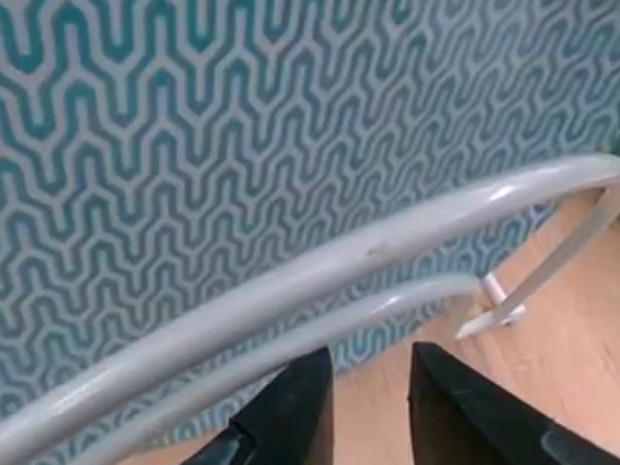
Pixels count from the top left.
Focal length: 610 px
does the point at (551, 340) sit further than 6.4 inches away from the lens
yes

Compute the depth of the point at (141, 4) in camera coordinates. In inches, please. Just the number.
3.1

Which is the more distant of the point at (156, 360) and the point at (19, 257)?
point at (19, 257)

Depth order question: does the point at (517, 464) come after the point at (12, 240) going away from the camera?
no

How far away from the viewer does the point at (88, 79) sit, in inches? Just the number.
3.2

